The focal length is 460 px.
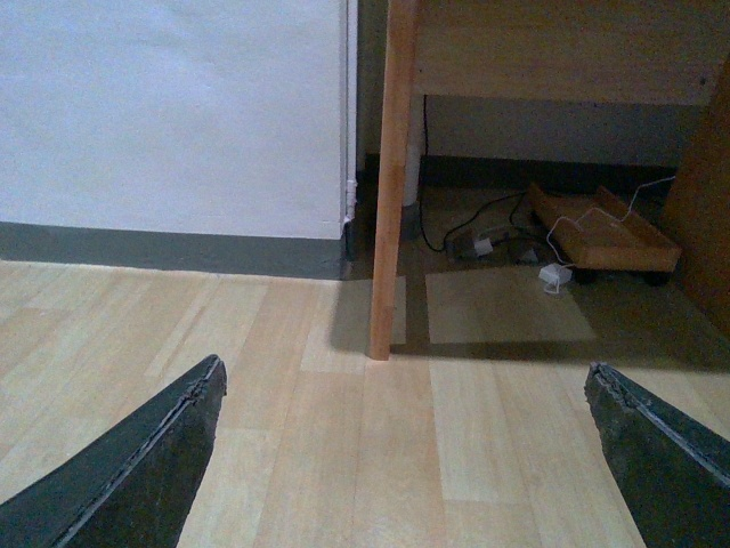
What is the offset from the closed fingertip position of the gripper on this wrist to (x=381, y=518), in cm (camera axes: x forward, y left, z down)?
(50.1, -1.4, 29.5)

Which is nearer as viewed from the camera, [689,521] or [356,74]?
[689,521]

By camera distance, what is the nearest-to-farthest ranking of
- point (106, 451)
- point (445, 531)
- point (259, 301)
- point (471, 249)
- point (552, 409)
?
point (106, 451) → point (445, 531) → point (552, 409) → point (259, 301) → point (471, 249)

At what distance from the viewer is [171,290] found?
3.466 ft

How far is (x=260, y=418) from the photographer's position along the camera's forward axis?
0.751 metres

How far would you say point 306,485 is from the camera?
646 millimetres

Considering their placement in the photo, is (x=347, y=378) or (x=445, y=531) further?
(x=347, y=378)

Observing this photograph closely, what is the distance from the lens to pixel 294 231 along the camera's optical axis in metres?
1.029

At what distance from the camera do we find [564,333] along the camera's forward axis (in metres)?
0.964

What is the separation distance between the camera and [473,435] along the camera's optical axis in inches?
28.61

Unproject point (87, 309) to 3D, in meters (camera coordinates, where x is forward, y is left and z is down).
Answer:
(0.982, 0.602, 0.064)

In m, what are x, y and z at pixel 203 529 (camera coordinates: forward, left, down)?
(0.576, 0.205, 0.317)

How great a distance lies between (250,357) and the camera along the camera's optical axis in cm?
87.3

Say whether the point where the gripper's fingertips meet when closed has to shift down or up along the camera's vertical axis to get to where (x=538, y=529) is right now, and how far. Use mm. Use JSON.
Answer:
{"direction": "down", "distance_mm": 304}

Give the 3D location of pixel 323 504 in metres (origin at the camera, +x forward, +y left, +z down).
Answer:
(0.621, 0.056, 0.306)

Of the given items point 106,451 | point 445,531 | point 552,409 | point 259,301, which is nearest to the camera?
point 106,451

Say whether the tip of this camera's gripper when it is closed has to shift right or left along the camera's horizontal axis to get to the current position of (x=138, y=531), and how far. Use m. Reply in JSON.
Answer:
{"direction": "left", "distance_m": 0.044}

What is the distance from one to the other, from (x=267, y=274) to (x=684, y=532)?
1065 mm

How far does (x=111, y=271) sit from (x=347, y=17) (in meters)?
0.801

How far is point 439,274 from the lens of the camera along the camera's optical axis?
1.152m

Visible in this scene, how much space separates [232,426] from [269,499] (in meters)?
0.148

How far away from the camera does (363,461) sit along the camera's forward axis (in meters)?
0.683

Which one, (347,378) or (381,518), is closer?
(381,518)

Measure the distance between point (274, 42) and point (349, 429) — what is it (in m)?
0.712

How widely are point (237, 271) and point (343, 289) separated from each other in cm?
26.0

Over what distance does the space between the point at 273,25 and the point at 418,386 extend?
71.4cm

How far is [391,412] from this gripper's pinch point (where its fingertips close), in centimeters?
69.6
